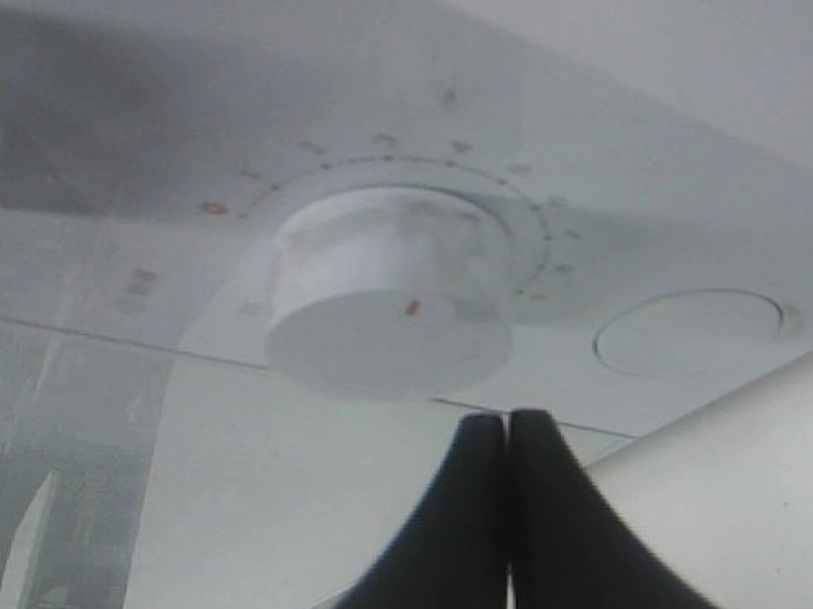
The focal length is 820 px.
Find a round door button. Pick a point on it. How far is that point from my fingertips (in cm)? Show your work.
Where the fingertips would meet: pixel (492, 473), depth ≈ 12.0 cm
Round door button: pixel (688, 334), depth ≈ 15.7 cm
Forward = object depth − fingertip depth = 15.7 − 12.0 = 3.7 cm
Right of the fingertips ≈ 3.7 cm
Down from the fingertips ≈ -1.7 cm
Straight-line distance = √(forward² + right² + down²) = √(3.7² + 3.7² + (-1.7)²) = 5.5 cm
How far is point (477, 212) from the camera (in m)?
0.120
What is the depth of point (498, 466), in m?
0.099
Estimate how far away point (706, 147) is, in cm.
11.6
